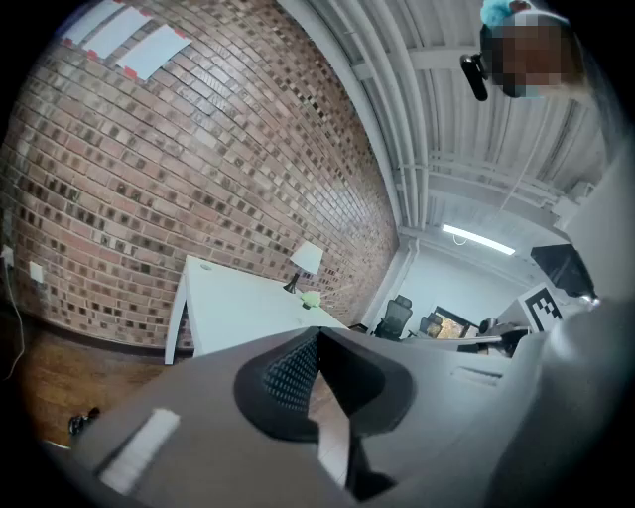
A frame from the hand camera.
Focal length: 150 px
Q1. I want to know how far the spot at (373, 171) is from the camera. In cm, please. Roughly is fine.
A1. 155

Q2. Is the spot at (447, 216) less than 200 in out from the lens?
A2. yes

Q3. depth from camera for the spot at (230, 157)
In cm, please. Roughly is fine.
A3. 60

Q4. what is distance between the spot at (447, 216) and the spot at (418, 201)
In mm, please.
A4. 929

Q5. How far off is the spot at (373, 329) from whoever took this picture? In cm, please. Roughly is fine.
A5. 312

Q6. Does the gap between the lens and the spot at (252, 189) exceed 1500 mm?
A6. no

